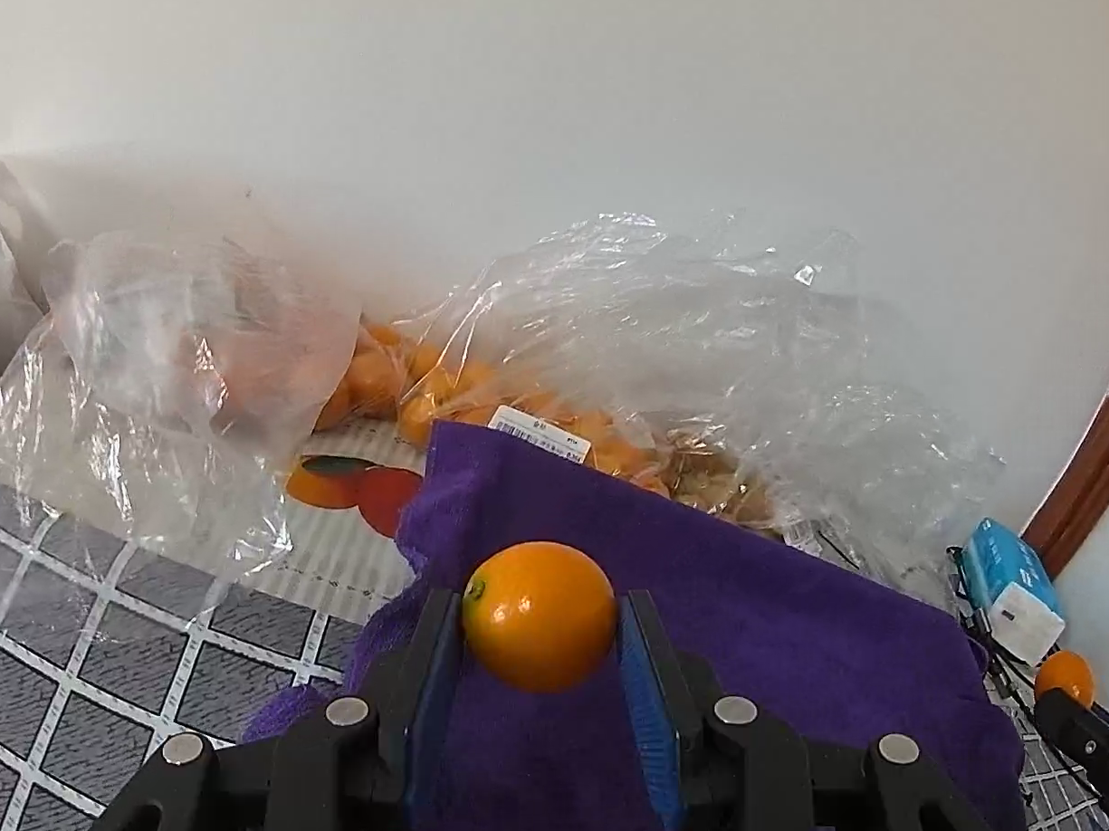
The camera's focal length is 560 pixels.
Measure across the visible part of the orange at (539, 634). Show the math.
Physical span ≈ 3.2 cm
Endpoints: (539, 541), (539, 692)
Span in the image = 692 − 541 = 151 px
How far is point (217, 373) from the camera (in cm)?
21.8
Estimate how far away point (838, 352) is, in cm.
35.4
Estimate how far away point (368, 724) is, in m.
0.07
